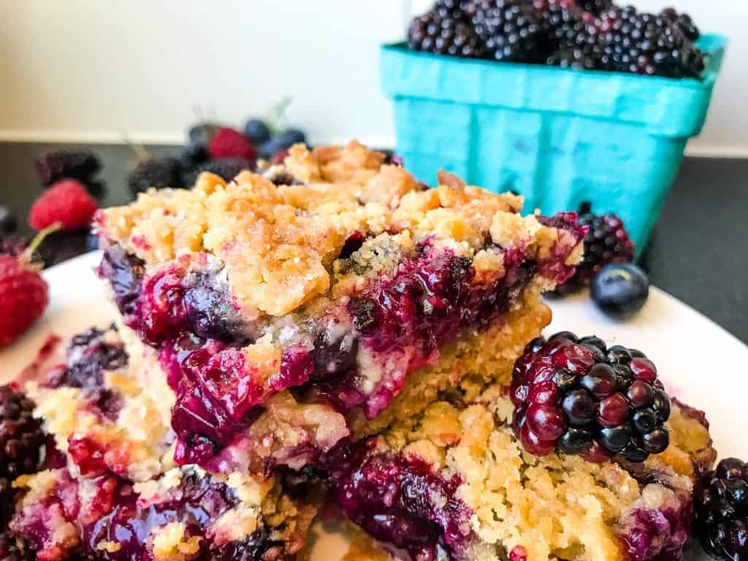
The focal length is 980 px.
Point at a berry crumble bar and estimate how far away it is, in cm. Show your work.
Position in the image: (324, 295)
Edges: (123, 318), (579, 258)
Apparent size = sqrt((579 - 123)^2 + (318 - 258)^2) = 460 px
True size ≈ 8.9 cm
Depth = focal length * true size / apparent size = 980 * 8.9 / 460 = 19.0 cm
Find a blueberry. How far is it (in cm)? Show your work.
Position in the image: (620, 289)
Edges: (592, 301), (648, 279)
Apparent size = sqrt((648 - 592)^2 + (301 - 279)^2) = 60 px
True size ≈ 1.5 cm
Depth = focal length * true size / apparent size = 980 * 1.5 / 60 = 24.5 cm
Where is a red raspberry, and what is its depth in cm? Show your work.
Position in the image: (63, 207)
Edges: (28, 215), (94, 200)
Apparent size = sqrt((94 - 28)^2 + (215 - 200)^2) = 68 px
True size ≈ 2.3 cm
Depth = focal length * true size / apparent size = 980 * 2.3 / 68 = 33.1 cm
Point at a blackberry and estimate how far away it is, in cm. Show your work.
Position in the image: (588, 400)
Edges: (513, 379), (664, 421)
Apparent size = sqrt((664 - 513)^2 + (421 - 379)^2) = 157 px
True size ≈ 2.8 cm
Depth = focal length * true size / apparent size = 980 * 2.8 / 157 = 17.5 cm
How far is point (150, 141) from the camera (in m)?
0.460
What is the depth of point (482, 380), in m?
0.202
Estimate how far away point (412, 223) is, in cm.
19.8
